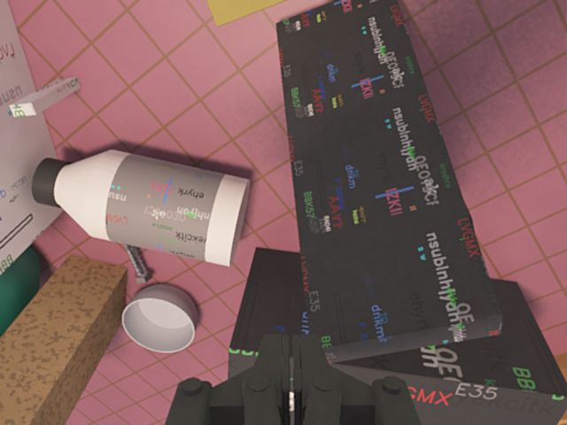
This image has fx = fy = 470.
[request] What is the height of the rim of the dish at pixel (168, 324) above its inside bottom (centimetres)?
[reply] 2.1
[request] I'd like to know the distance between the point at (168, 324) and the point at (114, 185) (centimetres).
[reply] 16.2
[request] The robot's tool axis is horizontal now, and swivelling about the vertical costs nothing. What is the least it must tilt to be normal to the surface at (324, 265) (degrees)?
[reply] 29
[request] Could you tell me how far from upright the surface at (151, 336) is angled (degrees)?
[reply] 10
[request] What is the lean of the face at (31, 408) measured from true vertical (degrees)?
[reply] 0
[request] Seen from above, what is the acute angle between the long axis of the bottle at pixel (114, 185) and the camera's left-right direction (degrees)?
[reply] 11
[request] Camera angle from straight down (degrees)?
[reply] 32
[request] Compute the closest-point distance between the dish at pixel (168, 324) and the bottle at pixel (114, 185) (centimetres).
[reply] 5.8
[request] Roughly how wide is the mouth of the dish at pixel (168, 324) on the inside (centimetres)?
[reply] 5.5
